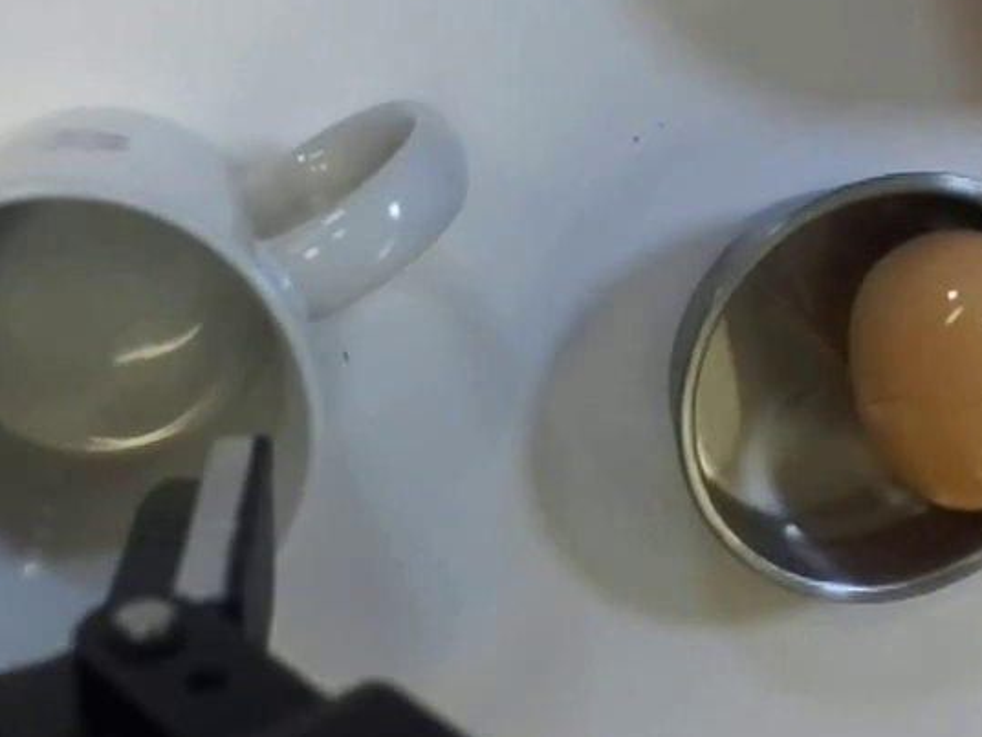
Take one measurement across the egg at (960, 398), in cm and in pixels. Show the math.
Actual size ≈ 6.0 cm
Edge pixels: (960, 230), (960, 510)
Size in pixels = 510 - 230 = 280 px
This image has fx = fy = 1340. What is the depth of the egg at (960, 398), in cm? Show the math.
Distance = focal length · actual size / size in pixels = 1340 · 6.0 / 280 = 28.7 cm
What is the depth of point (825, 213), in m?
0.292
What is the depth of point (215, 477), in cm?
14.2
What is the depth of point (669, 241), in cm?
30.4
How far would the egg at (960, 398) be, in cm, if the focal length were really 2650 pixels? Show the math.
Distance = focal length · actual size / size in pixels = 2650 · 6.0 / 280 = 56.8 cm
